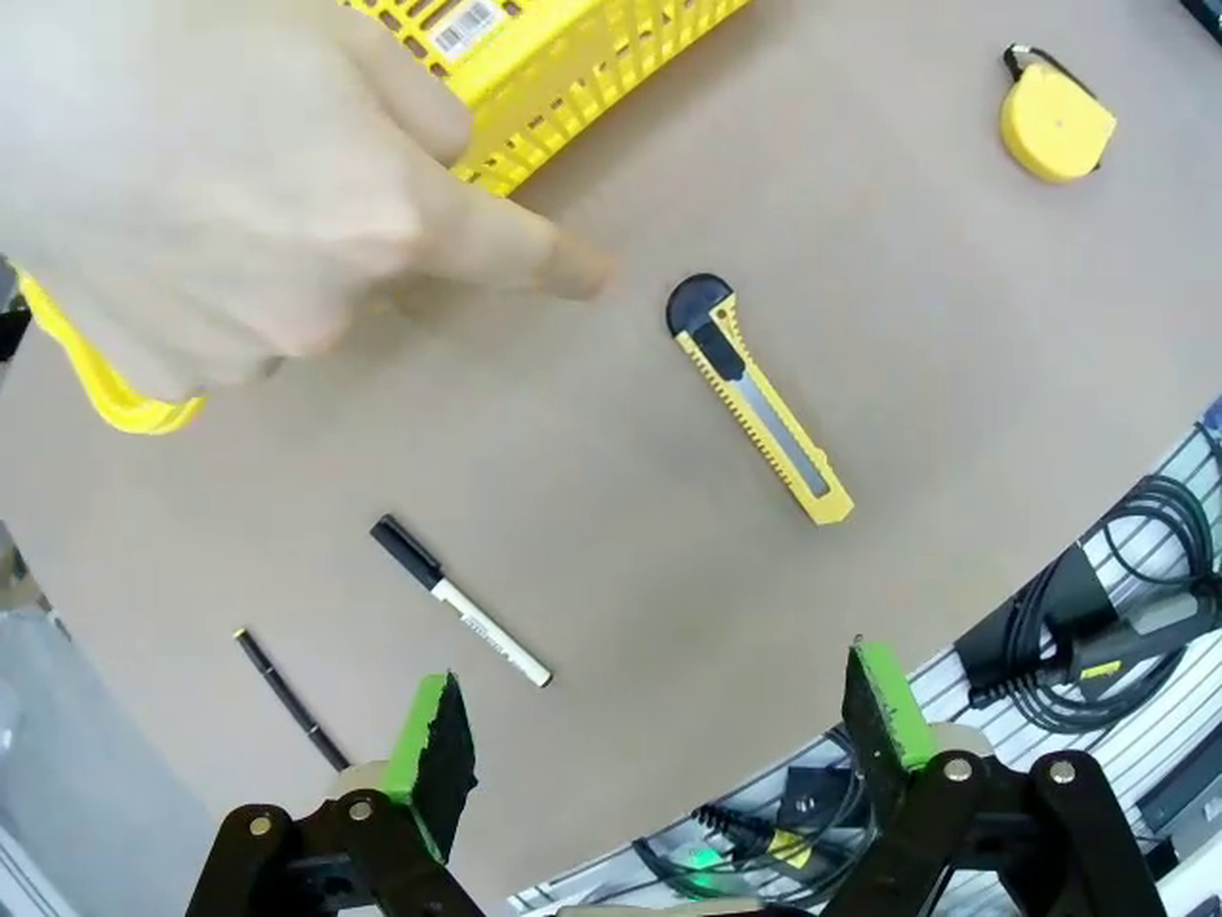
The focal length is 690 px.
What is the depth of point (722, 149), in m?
0.328
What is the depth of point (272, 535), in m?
0.415
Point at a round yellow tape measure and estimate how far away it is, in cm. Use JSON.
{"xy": [1056, 119], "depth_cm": 27.9}
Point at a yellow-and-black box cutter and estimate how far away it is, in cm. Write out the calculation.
Pixel: (760, 396)
Edges: (681, 282), (840, 520)
Size in pixels = sqrt((840 - 681)**2 + (520 - 282)**2) = 286 px
Actual size ~ 15.1 cm
Distance from the camera = focal length * actual size / size in pixels = 690 * 15.1 / 286 = 36.4 cm
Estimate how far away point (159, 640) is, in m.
0.454
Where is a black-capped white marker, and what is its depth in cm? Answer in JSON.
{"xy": [457, 600], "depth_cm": 39.7}
